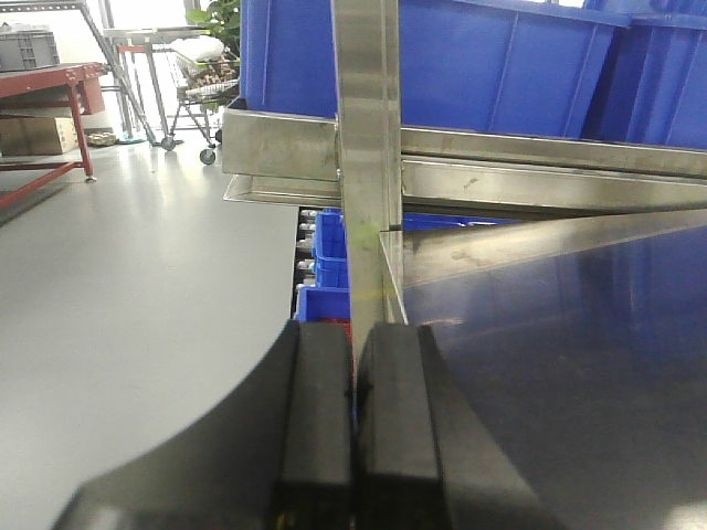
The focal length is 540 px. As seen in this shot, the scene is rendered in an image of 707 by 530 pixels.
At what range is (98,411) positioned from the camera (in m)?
1.454

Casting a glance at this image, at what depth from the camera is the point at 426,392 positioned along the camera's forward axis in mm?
91

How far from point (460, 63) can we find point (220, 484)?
0.639 metres

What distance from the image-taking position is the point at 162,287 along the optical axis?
2109 millimetres

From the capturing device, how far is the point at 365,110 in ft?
1.720

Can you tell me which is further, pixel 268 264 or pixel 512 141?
pixel 268 264

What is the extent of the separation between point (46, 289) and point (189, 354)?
843 millimetres

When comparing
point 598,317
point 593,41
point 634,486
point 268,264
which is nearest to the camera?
point 634,486

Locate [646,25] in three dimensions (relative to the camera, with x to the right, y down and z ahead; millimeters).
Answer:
(341, -241, 615)

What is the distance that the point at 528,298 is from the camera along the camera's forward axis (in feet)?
1.364

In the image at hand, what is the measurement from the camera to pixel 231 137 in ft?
1.889

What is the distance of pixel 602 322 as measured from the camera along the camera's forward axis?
0.380 meters

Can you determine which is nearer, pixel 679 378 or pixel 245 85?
pixel 679 378

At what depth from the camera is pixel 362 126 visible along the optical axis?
530 mm

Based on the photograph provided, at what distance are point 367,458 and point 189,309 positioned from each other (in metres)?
1.946

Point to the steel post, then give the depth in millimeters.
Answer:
(367, 166), 546 millimeters

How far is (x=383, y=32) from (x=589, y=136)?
373mm

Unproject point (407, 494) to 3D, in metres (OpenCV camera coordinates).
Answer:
(0.009, 0.033, 0.072)
